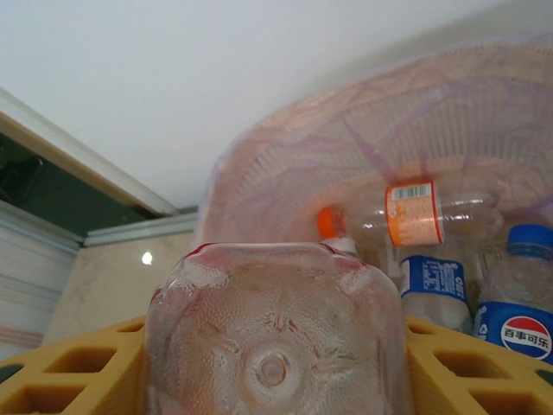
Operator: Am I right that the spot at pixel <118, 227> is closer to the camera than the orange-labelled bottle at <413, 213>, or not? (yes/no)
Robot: no
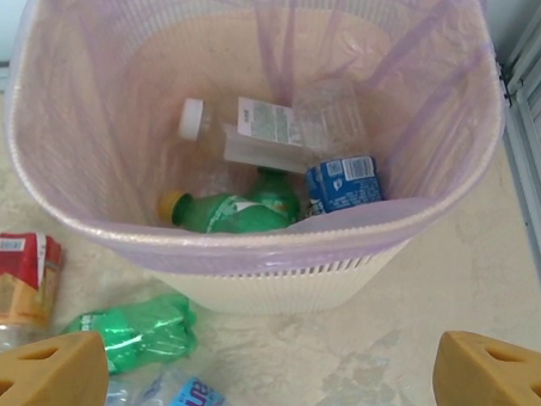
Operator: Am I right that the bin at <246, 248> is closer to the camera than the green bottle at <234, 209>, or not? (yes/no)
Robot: yes
